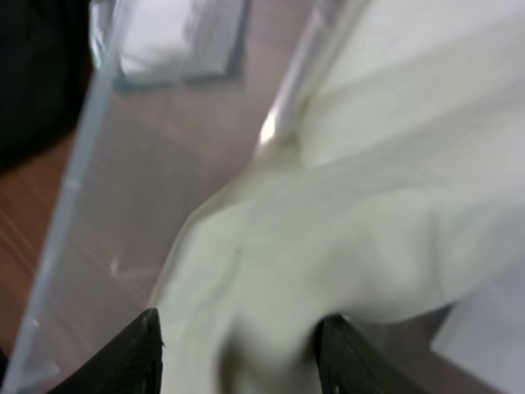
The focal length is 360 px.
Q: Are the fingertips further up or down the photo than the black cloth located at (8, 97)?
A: In the photo, the fingertips appear further down.
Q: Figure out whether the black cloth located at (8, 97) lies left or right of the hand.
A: In this image, the black cloth sits on the gripper's left.
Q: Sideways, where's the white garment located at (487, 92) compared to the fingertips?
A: Laterally, the white garment located at (487, 92) lies away from the gripper tips by 12.1 centimetres right.
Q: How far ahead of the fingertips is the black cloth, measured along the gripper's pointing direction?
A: Counting only the direction the gripper points, the black cloth is ahead of the jaw tips by 29.3 centimetres.
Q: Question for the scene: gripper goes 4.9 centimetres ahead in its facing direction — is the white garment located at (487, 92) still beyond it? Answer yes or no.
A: yes
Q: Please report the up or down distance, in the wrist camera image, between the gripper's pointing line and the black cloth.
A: Measured in the wrist cam image, the black cloth's vertical distance from the end effector's aim line is 1.3 centimetres up.
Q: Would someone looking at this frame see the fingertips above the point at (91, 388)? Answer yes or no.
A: Yes.
